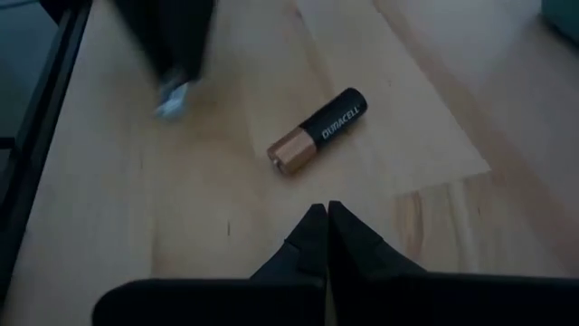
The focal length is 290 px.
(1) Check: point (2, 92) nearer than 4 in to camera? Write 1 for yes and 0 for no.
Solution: 0
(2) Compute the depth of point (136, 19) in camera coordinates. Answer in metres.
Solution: 0.122 m
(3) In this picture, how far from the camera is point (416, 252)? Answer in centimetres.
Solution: 10.3 cm
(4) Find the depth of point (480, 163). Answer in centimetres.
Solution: 11.9 cm
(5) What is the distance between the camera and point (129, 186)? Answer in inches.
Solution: 5.2 in
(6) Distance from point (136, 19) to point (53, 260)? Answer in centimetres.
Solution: 10.4 cm
